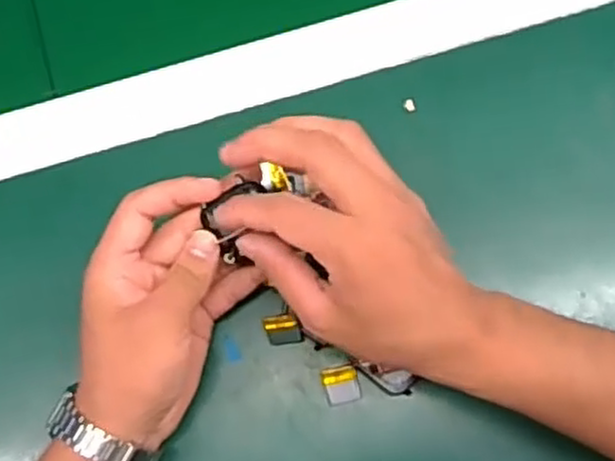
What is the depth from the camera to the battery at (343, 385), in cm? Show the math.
Edges: (337, 366), (344, 404)
Actual span across the line of sight ≈ 2.1 cm
Span in pixels = √((344 - 337)² + (404 - 366)²) = 39 px
Focal length ≈ 730 px
Distance = focal length · actual span / span in pixels = 730 · 2.1 / 39 = 39.3 cm
